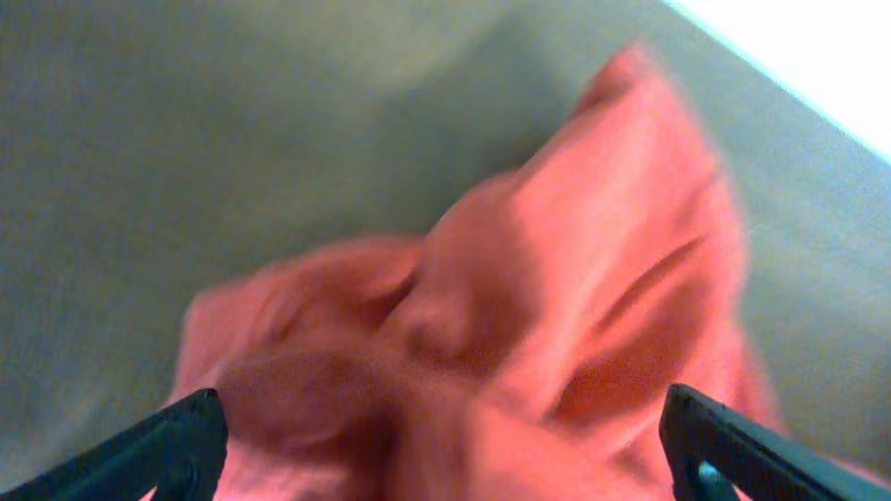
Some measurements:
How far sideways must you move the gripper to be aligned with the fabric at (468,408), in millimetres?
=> right 6 mm
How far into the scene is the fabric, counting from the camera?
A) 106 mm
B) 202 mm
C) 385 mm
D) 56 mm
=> A
